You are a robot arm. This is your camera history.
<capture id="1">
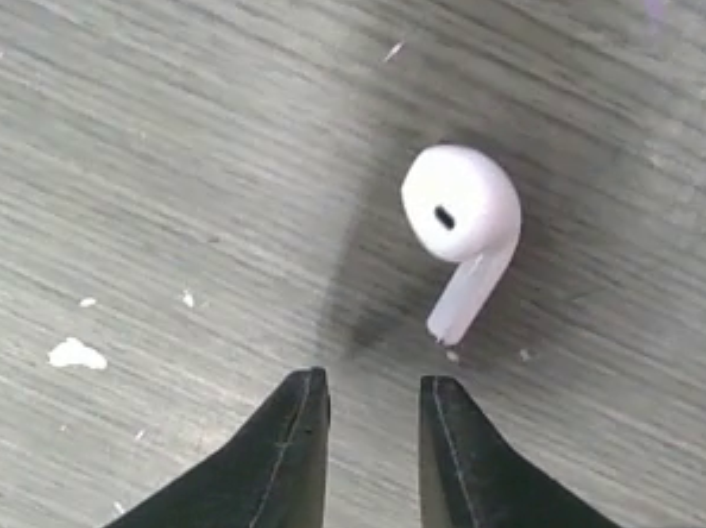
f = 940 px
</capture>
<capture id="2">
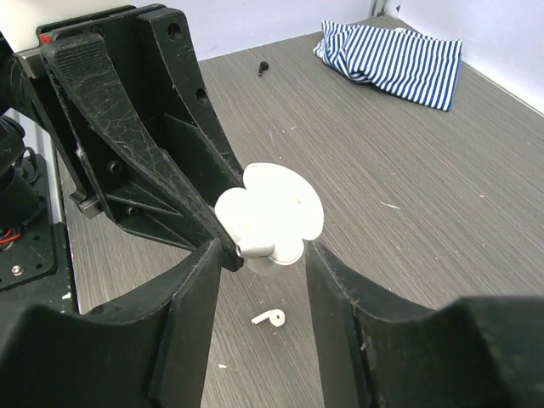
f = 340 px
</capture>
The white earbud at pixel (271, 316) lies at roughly 330 mm from the camera.
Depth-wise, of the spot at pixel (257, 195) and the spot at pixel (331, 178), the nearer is the spot at pixel (257, 195).
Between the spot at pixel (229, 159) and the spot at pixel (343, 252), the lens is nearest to the spot at pixel (229, 159).
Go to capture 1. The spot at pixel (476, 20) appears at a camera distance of 124 mm.
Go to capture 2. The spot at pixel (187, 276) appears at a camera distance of 100 mm.
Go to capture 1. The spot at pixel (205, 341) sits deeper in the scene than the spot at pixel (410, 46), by 33 mm.
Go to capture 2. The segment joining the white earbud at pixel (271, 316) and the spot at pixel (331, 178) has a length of 203 mm.
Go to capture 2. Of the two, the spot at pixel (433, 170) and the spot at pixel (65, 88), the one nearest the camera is the spot at pixel (65, 88).
